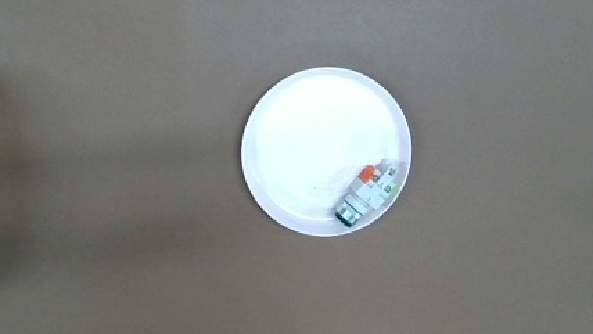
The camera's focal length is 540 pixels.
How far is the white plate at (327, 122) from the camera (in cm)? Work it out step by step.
Physical span ≈ 18.4 cm
Edge pixels: (241, 152), (410, 152)
Apparent span = 410 − 241 = 169 px
Depth = focal length × physical span / apparent span = 540 × 18.4 / 169 = 58.8 cm
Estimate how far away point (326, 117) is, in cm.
58.9
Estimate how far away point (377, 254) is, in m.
0.615
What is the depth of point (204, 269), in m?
0.613
